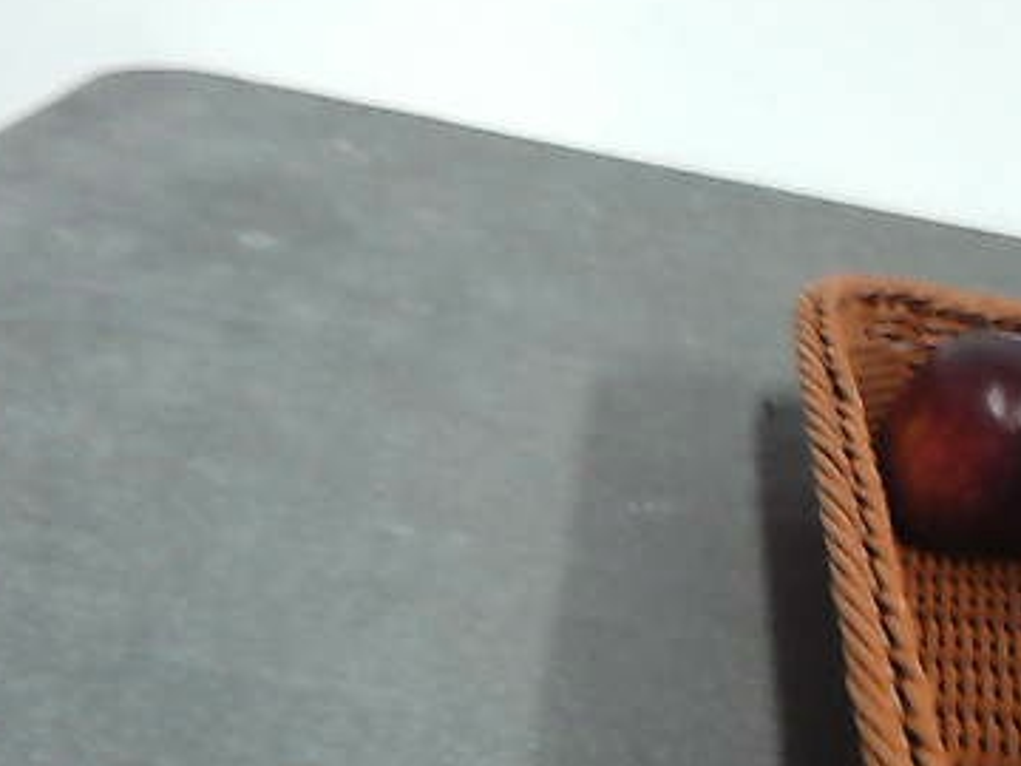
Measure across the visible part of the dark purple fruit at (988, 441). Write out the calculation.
Real size: about 6.5 cm
Opposite edges: (988, 330), (988, 551)
Apparent size = 551 - 330 = 221 px
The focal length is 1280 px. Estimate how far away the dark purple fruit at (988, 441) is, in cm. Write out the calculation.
Distance = focal length * real size / apparent size = 1280 * 6.5 / 221 = 37.6 cm
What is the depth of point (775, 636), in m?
0.354
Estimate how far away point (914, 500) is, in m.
0.378
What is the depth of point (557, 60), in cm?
66.9
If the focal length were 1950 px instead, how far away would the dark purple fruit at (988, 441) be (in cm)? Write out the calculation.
Distance = focal length * real size / apparent size = 1950 * 6.5 / 221 = 57.4 cm
